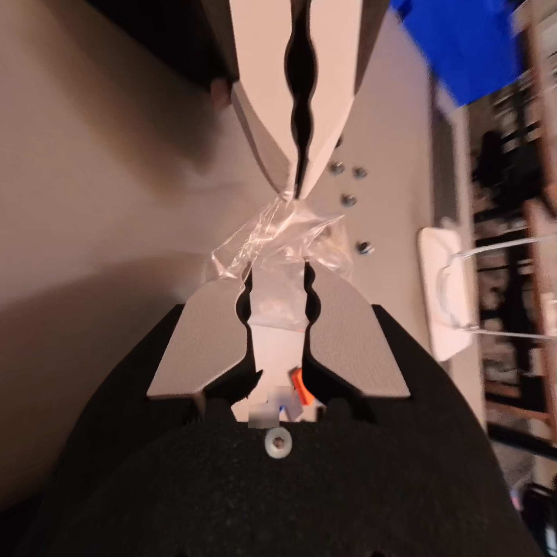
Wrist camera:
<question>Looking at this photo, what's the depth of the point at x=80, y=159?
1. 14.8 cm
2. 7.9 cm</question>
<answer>1.</answer>
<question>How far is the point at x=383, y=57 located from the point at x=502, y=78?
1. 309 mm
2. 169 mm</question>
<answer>1.</answer>
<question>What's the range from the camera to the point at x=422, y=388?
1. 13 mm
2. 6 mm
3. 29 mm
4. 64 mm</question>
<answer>4.</answer>
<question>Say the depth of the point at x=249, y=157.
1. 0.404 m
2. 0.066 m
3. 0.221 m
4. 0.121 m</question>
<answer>3.</answer>
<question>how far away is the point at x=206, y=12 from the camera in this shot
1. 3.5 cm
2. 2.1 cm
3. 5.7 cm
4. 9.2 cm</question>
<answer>4.</answer>
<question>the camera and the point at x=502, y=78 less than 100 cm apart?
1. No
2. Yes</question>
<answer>2.</answer>
